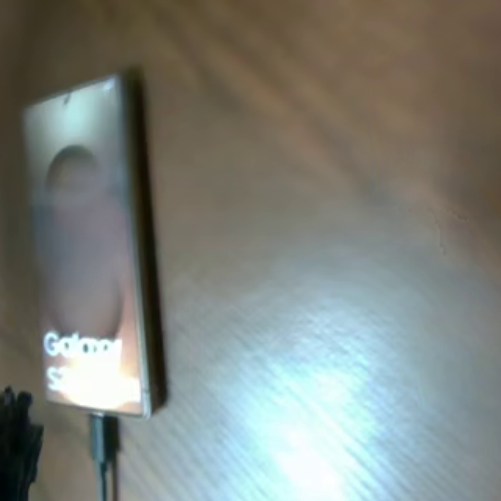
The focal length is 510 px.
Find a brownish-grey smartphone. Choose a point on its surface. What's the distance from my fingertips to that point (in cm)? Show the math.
Where the fingertips would meet: pixel (262, 420), depth ≈ 9.5 cm
Brownish-grey smartphone: pixel (82, 126), depth ≈ 24.8 cm
Forward = object depth − fingertip depth = 24.8 − 9.5 = 15.3 cm
Right of the fingertips ≈ -8.8 cm
Down from the fingertips ≈ -8.8 cm
Straight-line distance = √(forward² + right² + down²) = √(15.3² + (-8.8)² + (-8.8)²) = 19.7 cm
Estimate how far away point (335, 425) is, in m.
0.200
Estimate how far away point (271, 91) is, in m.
0.210
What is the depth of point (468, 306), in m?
0.175
